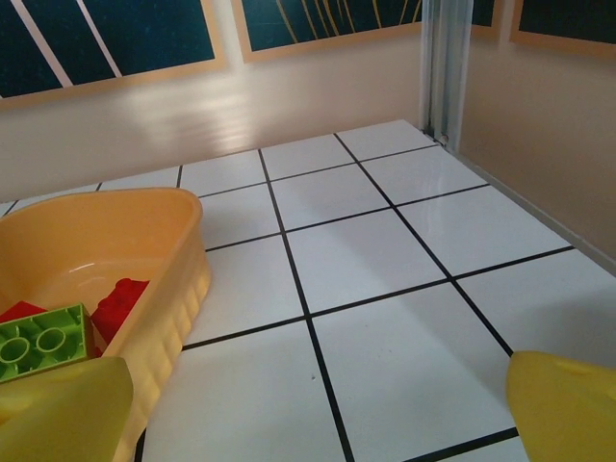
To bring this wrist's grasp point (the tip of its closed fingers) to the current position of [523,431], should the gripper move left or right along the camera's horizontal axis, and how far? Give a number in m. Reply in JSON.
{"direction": "right", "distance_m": 0.048}

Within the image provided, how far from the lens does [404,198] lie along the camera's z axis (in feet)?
1.13

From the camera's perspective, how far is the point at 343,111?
495mm

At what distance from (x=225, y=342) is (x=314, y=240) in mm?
113

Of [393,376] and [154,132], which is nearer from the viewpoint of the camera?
[393,376]

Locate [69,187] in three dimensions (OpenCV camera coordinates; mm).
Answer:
(-297, -60, 471)

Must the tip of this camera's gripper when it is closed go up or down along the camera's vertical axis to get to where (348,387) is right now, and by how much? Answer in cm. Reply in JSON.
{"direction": "down", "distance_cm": 4.6}

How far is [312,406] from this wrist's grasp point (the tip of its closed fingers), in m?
0.12

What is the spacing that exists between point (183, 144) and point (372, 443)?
40.9 cm

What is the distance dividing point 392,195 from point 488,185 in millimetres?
88

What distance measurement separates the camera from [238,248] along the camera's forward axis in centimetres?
31.6

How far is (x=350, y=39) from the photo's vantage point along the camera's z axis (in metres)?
0.45

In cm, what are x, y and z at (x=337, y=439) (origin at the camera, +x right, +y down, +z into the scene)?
(1.4, 9.7, 18.0)

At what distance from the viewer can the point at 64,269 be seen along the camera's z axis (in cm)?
30.1

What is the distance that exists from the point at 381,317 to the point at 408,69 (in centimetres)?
37.0

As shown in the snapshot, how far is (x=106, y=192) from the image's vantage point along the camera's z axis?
0.931 ft

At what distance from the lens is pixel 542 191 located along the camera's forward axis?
0.38 m

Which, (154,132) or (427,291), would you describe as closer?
(427,291)

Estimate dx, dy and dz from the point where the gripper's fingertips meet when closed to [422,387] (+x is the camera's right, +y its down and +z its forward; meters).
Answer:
(0.057, 0.044, 0.103)

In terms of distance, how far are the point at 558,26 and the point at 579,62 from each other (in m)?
0.04

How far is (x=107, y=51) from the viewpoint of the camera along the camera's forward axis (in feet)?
1.33

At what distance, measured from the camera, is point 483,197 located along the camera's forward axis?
1.081ft

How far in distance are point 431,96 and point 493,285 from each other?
1.083 ft

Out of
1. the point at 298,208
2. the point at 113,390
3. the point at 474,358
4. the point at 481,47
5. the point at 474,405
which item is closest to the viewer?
the point at 113,390

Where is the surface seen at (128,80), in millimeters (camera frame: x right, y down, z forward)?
(-201, -174, 424)

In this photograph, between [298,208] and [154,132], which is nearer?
[298,208]

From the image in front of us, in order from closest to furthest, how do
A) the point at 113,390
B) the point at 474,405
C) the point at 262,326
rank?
the point at 113,390 < the point at 474,405 < the point at 262,326
